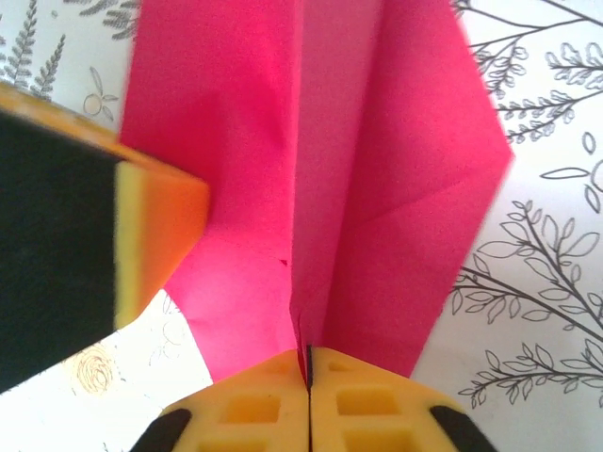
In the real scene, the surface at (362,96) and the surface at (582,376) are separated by 8.6 cm, point to point.
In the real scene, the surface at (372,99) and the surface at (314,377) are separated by 7.0 cm, point to point.
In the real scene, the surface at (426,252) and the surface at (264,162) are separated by 5.1 cm, point to point.
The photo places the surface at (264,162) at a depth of 10.5 cm.
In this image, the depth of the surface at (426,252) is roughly 9.6 cm.
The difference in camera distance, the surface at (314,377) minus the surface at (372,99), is -2.4 cm.
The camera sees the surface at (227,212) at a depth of 10.7 cm.
